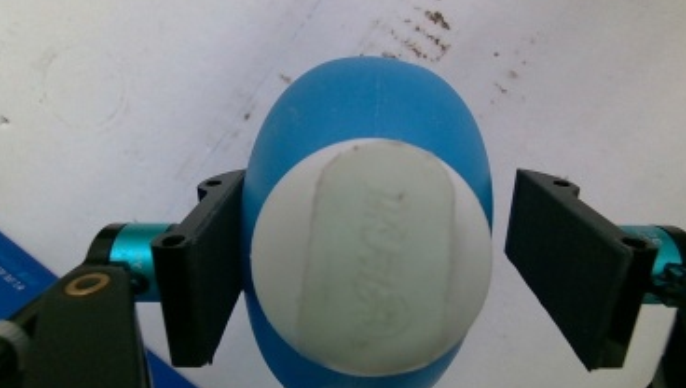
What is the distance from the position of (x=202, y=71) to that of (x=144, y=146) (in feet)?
0.187

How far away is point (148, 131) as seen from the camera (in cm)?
24.3

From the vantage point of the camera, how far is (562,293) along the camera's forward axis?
0.088 meters

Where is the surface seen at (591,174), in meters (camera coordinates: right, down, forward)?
(0.147, -0.012, 0.236)

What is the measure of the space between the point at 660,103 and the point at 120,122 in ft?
1.050

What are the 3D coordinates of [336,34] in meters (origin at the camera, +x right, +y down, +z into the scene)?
(-0.004, -0.093, 0.234)

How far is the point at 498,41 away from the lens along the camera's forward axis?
231 millimetres

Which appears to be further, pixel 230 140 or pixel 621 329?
pixel 230 140

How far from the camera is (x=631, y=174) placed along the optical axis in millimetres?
236

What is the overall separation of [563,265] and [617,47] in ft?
0.678

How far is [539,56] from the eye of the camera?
0.231 metres

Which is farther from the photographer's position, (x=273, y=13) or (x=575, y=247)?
(x=273, y=13)

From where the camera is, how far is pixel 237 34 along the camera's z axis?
0.774 ft

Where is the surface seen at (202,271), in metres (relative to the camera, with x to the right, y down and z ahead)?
(-0.027, 0.015, 0.077)

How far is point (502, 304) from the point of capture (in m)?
0.245

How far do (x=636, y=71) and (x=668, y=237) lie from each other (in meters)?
0.196

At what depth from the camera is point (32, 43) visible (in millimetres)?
241

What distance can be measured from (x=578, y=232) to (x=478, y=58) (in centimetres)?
17.6

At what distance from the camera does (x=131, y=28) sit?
0.781 feet

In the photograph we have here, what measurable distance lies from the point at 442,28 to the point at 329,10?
0.067 metres
